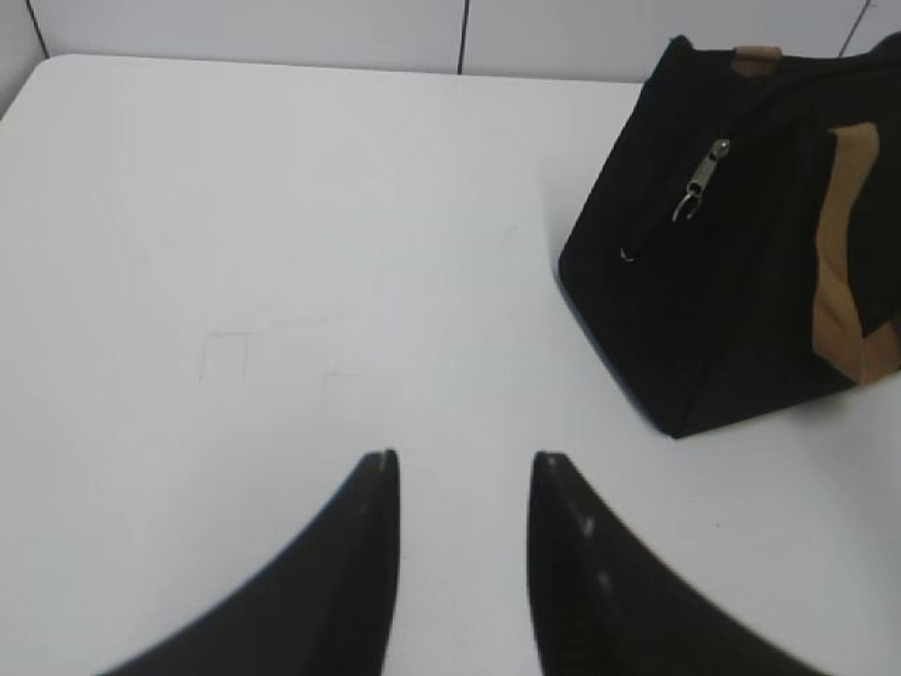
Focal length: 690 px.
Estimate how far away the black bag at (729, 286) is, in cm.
38.2
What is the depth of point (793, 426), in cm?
43.4
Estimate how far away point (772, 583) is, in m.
0.366
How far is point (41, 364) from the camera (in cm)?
43.7
